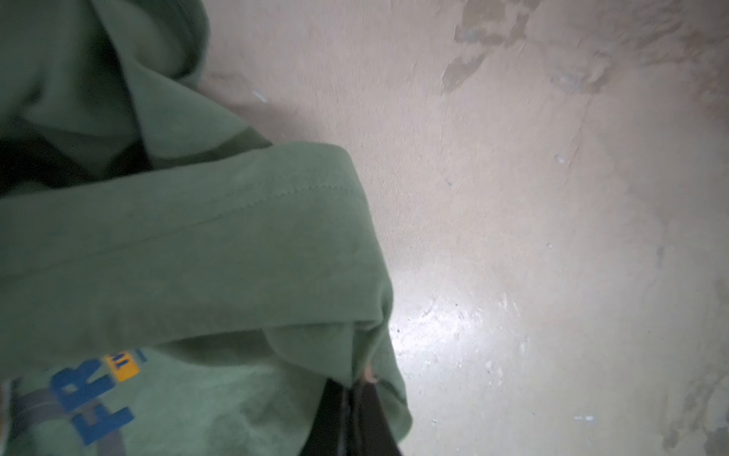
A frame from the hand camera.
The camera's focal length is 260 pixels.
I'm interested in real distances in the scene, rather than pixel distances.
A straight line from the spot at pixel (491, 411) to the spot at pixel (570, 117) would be 18.7 centimetres long.
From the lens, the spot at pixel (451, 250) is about 15.9 centimetres away.
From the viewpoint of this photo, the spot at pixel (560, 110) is 16.6 centimetres away.
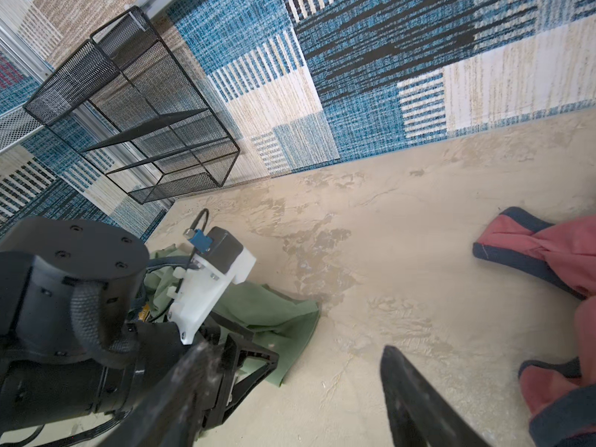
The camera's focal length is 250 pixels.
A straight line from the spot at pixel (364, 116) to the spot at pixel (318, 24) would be 17.1 centimetres long.
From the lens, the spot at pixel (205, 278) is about 22.3 centimetres away.
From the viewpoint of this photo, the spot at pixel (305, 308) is 32.3 centimetres away.
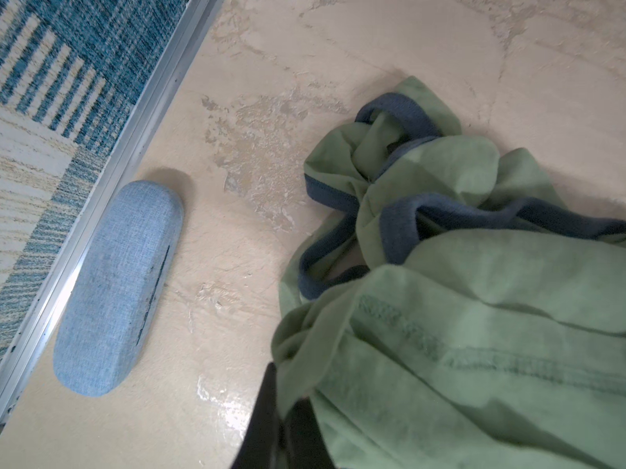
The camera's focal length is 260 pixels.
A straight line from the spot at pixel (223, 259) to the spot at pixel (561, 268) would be 20.3 centimetres long.
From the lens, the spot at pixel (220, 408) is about 20.4 centimetres away.
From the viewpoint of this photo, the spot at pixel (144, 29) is 26.5 centimetres away.
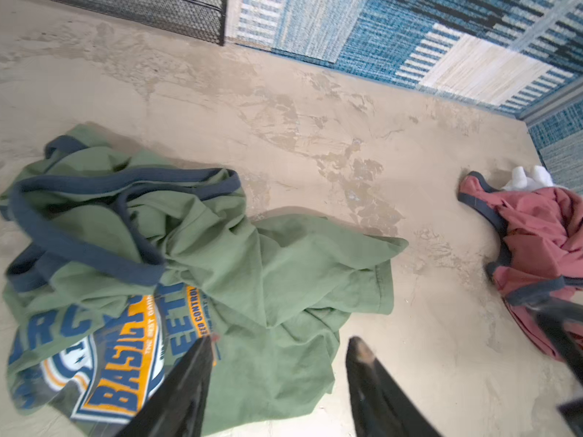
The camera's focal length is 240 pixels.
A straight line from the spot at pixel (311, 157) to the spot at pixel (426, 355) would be 31.8 centimetres long.
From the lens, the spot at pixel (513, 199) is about 45.4 centimetres away.
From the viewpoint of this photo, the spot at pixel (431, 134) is 51.0 centimetres away.
